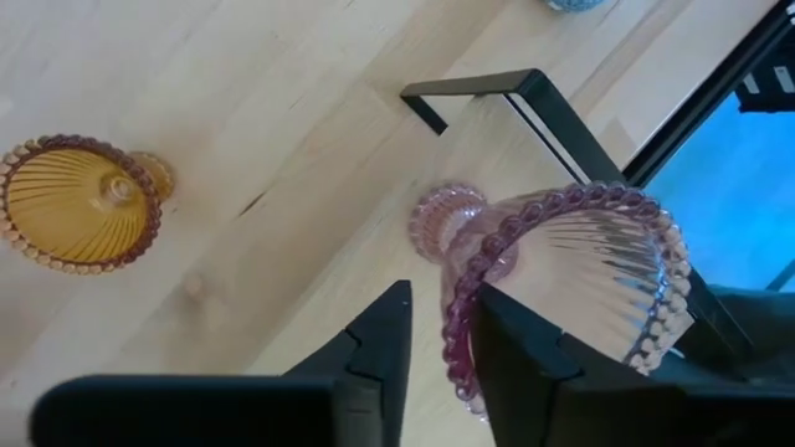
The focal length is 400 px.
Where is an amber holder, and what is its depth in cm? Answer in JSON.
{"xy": [81, 205], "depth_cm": 19.8}
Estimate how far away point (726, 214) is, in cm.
157.1
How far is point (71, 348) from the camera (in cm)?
29.3
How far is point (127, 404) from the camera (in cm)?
3.5
